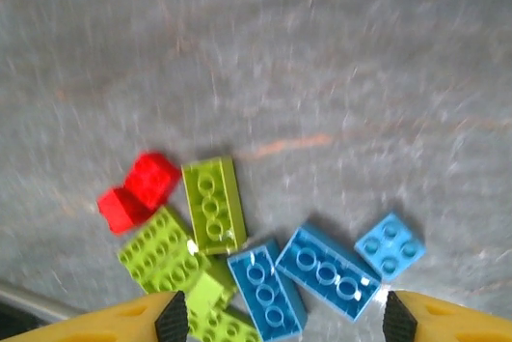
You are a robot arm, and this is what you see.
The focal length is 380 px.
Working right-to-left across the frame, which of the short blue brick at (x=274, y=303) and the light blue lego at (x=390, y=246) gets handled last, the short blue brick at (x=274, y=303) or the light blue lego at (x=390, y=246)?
the short blue brick
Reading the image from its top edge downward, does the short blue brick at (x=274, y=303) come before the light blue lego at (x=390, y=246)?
no
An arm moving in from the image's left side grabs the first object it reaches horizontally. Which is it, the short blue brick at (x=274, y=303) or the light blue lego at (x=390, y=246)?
the short blue brick
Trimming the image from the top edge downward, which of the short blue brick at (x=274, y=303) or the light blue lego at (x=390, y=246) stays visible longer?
the short blue brick
